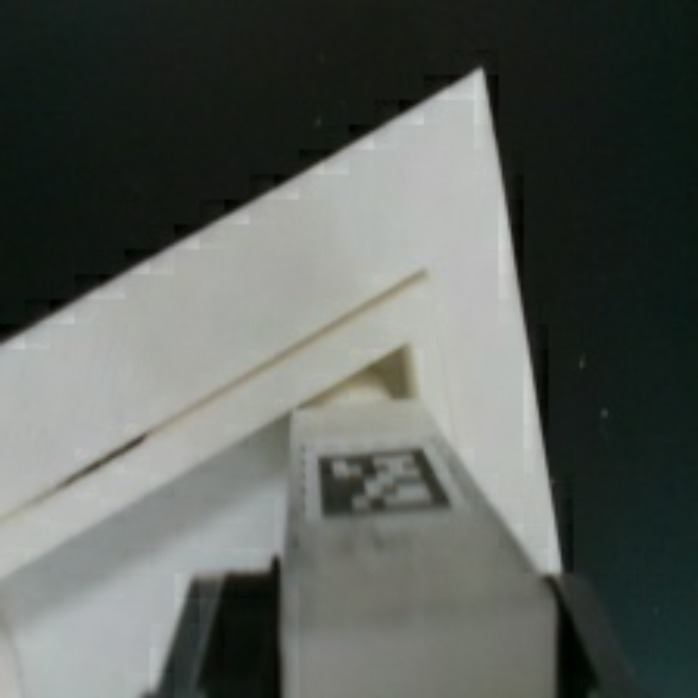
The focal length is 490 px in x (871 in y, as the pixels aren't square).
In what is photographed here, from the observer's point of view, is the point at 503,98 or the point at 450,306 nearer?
the point at 450,306

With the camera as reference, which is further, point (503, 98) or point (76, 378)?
point (503, 98)

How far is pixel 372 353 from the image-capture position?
4.63 inches

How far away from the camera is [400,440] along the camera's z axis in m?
0.097

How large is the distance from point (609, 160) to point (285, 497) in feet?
0.370

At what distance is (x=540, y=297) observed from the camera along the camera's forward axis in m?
0.150

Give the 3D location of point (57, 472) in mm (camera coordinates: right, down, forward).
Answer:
(-68, 17, 113)

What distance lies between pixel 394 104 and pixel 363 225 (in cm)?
3.6

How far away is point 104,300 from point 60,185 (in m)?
0.037

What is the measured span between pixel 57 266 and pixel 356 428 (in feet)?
0.298

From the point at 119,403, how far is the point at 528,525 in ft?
0.328

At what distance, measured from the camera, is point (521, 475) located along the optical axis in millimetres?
124

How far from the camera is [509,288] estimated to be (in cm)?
12.0

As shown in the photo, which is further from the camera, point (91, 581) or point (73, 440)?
point (91, 581)

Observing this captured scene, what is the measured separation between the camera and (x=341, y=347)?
0.383 feet

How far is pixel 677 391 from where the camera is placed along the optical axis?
0.158 meters

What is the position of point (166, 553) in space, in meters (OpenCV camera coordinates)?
(-0.054, 0.034, 0.143)

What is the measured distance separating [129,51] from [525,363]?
11.3cm

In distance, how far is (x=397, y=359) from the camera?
0.132 metres

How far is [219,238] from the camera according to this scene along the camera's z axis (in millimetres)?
112

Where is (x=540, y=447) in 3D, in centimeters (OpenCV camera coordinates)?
(4.7, 1.5, 12.4)
